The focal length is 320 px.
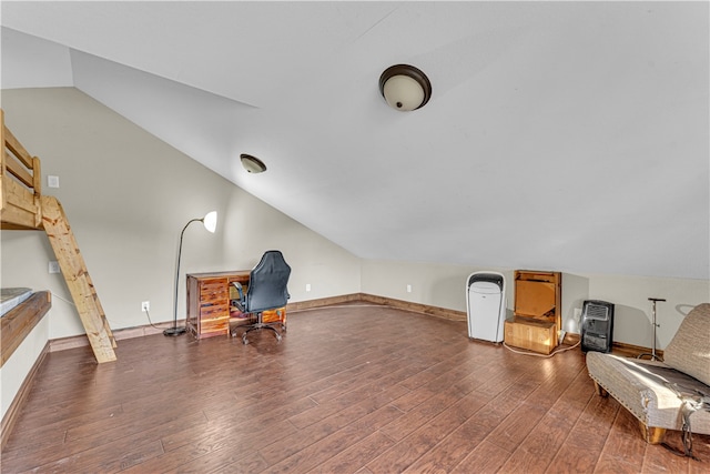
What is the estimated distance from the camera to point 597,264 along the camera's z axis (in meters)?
3.31

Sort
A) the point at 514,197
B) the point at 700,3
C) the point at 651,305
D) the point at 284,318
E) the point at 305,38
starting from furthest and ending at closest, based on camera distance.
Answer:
the point at 284,318 > the point at 651,305 > the point at 514,197 > the point at 305,38 > the point at 700,3

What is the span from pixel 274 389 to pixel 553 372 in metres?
2.45

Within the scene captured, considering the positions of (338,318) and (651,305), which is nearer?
(651,305)

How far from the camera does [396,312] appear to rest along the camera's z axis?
17.0 ft

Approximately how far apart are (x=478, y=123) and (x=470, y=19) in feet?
2.24

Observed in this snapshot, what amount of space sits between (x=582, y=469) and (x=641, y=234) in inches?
75.7

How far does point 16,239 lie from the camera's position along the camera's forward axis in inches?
126

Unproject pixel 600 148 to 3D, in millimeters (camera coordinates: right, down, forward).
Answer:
(1475, -533, 1938)

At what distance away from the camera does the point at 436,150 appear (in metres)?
2.39

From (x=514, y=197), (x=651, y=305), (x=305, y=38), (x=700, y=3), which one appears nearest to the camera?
(x=700, y=3)

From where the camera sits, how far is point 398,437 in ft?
6.41

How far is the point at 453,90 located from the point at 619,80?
0.77 meters

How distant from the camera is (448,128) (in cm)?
214

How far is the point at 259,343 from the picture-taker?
3.69m

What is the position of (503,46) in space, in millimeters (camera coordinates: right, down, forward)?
(704, -907, 1534)

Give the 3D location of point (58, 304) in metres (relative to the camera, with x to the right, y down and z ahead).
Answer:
(-3.12, 0.71, 3.39)

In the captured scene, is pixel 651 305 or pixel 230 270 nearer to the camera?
pixel 651 305

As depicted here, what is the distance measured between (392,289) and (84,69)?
4783mm

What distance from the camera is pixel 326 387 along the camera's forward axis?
2605mm

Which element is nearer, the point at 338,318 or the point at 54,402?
the point at 54,402

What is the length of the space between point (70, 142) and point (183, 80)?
2.34 meters

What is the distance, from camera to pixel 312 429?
2.04m
